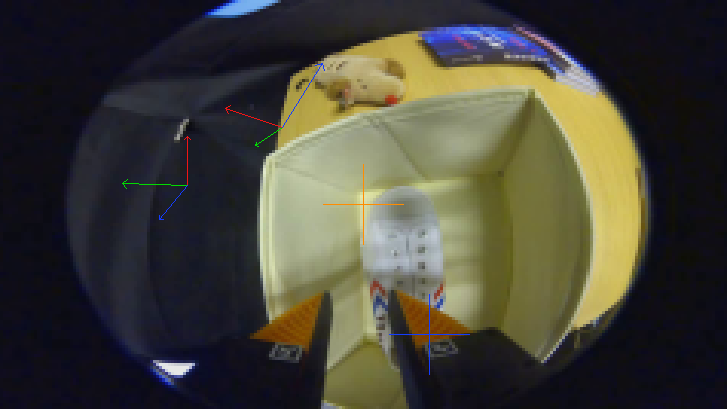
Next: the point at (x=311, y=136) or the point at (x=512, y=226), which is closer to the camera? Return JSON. {"result": "point at (x=311, y=136)"}
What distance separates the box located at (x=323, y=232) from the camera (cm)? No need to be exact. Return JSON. {"result_cm": 19}
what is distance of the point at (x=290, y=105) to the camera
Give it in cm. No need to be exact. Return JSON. {"result_cm": 46}
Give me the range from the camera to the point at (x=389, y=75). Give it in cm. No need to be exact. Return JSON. {"result_cm": 28}
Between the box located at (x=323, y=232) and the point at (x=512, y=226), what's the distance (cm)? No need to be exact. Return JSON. {"result_cm": 20}
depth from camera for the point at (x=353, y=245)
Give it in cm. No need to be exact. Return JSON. {"result_cm": 23}
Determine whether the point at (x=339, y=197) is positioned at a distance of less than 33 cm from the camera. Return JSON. {"result": true}
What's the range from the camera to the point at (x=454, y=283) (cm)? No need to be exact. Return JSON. {"result_cm": 21}
